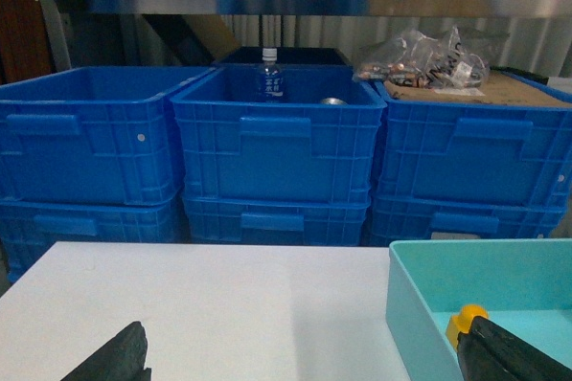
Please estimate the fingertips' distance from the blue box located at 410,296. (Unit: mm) about 301 mm
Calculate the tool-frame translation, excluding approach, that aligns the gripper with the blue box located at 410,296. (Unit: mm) 125 mm right, then 167 mm down
